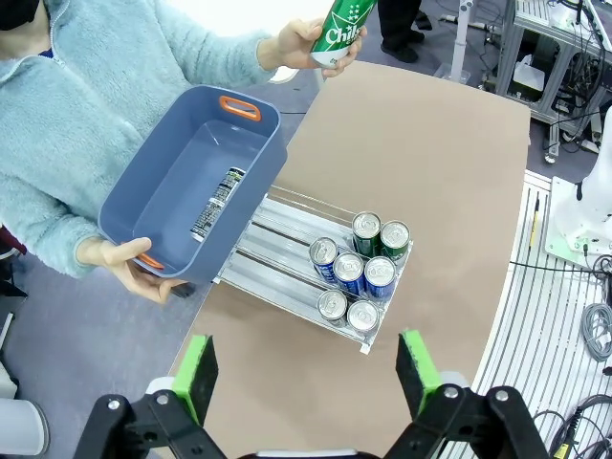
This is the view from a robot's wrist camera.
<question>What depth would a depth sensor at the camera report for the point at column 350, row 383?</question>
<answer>0.623 metres.</answer>
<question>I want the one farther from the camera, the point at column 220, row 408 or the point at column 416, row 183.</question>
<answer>The point at column 416, row 183.</answer>
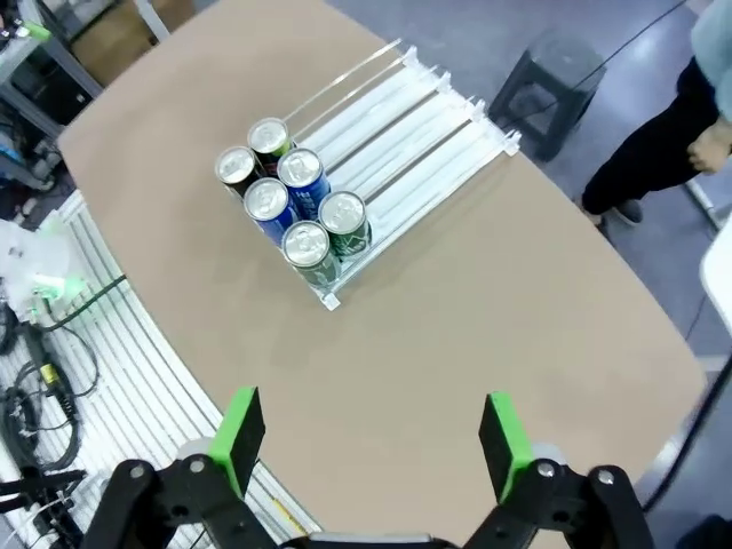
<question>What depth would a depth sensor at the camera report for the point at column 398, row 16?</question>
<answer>1.690 metres.</answer>
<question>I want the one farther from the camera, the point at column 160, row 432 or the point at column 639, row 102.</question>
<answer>The point at column 639, row 102.</answer>
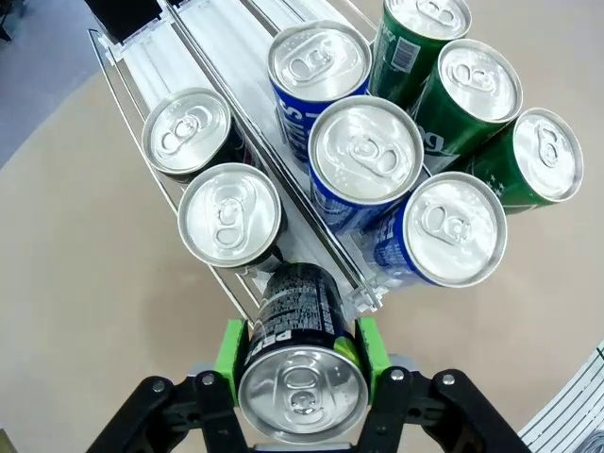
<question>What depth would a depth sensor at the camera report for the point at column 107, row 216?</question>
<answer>0.295 metres.</answer>
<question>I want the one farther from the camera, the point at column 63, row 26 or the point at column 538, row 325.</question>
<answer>The point at column 63, row 26.</answer>
